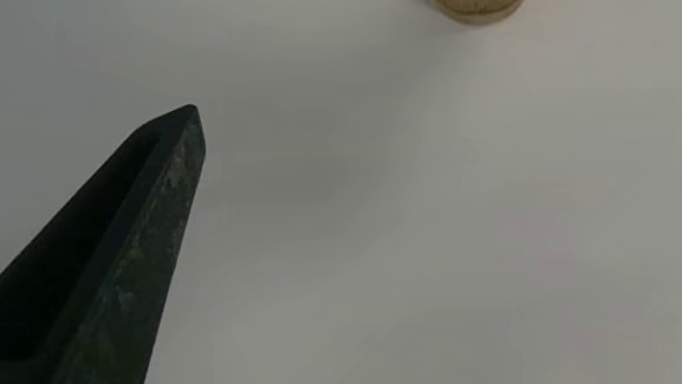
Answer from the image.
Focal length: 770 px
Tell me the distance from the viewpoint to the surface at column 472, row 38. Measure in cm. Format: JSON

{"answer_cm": 23.6}

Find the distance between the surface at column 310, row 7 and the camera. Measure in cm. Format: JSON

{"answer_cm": 24.6}

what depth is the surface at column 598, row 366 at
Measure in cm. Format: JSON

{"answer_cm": 23.6}

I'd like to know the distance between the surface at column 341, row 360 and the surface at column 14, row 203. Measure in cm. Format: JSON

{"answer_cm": 12.4}

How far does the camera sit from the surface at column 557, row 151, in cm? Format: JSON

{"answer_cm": 23.3}

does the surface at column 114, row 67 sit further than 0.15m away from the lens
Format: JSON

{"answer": true}

